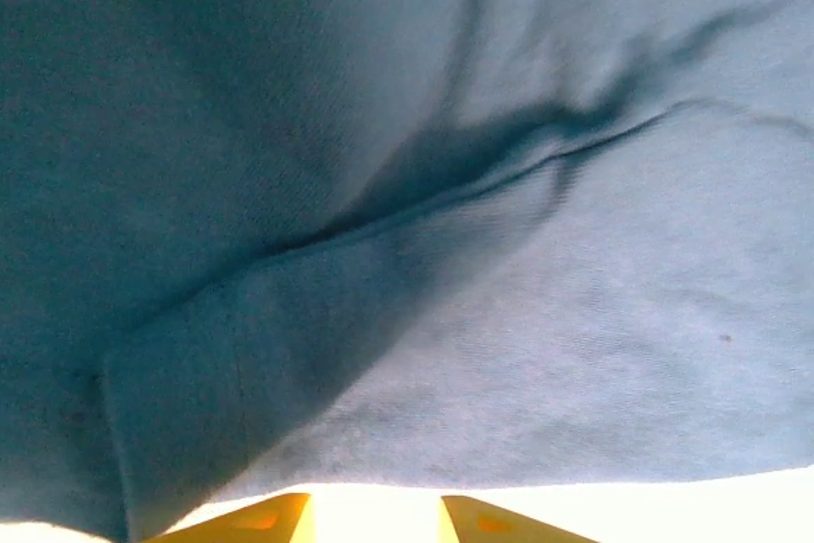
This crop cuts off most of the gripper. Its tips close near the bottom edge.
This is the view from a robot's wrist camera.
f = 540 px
The cloth hem at pixel (480, 462) lies at roughly 13.8 centimeters from the camera.
For the fingers to line up with the cloth hem at pixel (480, 462), the hand should shift 2.7 centimeters to the right.
